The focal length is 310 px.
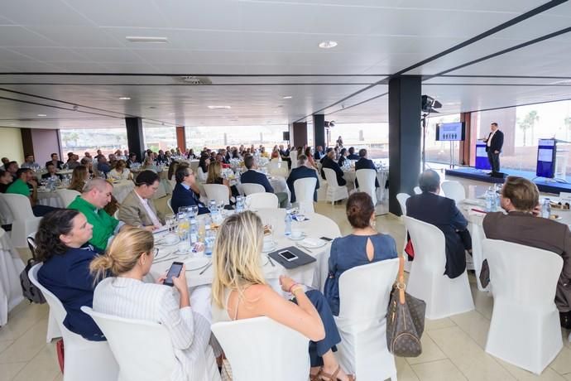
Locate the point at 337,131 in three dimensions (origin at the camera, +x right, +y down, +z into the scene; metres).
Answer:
(4.79, -5.48, 28.73)

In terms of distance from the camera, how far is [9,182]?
542 centimetres

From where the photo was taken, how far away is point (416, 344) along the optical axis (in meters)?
1.70

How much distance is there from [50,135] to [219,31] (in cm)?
2148

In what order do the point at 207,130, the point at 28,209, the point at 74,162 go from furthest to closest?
the point at 207,130
the point at 74,162
the point at 28,209

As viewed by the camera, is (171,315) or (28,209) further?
(28,209)

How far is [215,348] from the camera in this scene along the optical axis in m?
2.01

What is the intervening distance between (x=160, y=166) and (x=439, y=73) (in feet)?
30.4

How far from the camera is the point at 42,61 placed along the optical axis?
4.18 m

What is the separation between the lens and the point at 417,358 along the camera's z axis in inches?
90.0

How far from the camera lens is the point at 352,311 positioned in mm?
1815

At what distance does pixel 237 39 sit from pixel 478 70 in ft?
15.5

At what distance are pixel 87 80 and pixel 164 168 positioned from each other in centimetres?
616

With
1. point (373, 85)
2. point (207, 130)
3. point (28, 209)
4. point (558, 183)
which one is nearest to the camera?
point (28, 209)

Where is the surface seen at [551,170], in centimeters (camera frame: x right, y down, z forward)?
(753, -57, 877)

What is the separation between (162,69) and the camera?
15.9 ft

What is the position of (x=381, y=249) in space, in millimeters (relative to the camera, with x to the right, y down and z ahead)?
(581, 356, 1867)

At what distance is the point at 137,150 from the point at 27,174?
703cm

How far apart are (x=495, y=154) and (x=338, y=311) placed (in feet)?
33.6

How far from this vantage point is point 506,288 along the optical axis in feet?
7.11

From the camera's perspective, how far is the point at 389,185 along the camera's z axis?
21.3 feet

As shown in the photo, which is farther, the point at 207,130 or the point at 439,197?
the point at 207,130

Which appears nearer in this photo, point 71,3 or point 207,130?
point 71,3
